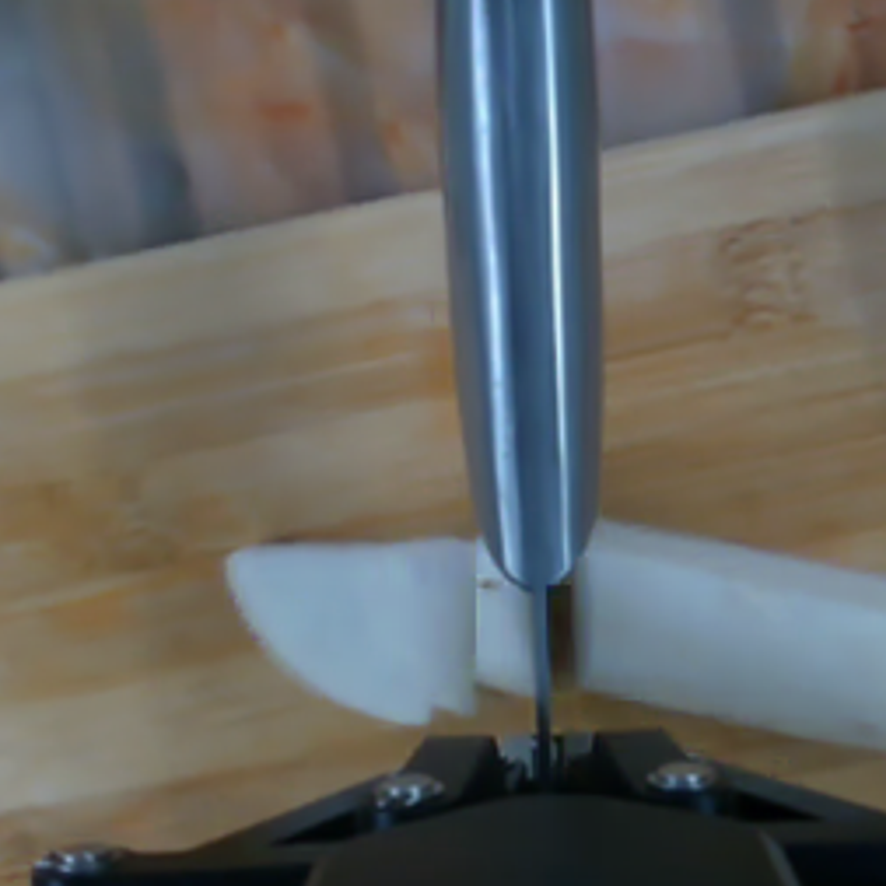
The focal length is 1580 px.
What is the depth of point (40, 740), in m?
0.307
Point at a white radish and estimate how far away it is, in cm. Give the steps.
Position in the image: (355, 611)
Endpoints: (255, 636), (476, 630)
Apparent size = sqrt((476 - 255)**2 + (636 - 630)**2) = 221 px
Physical size ~ 4.1 cm
Distance from the camera = focal length * physical size / apparent size = 1580 * 4.1 / 221 = 29.3 cm
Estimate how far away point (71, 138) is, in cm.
31.6
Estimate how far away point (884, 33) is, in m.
0.306
